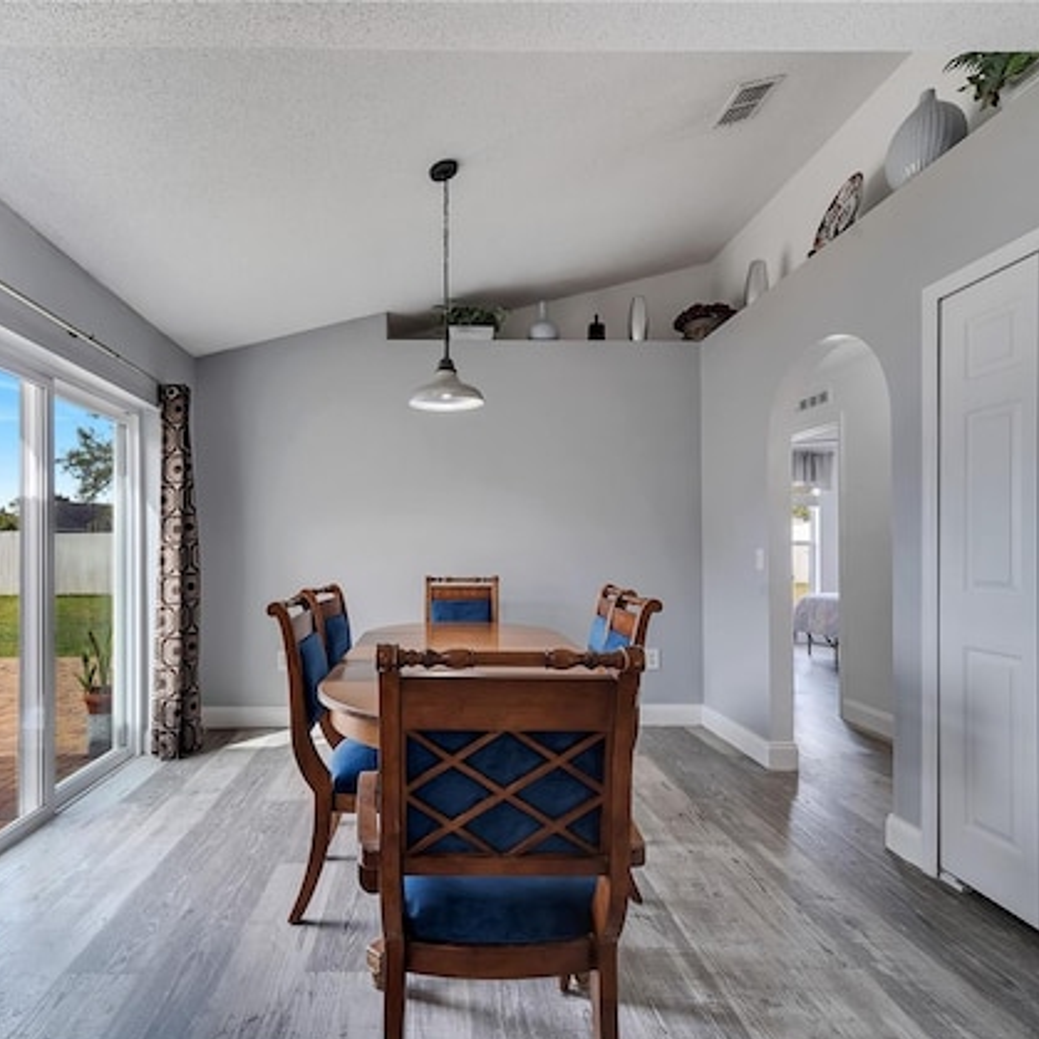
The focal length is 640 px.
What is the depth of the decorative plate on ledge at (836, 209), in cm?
295.9
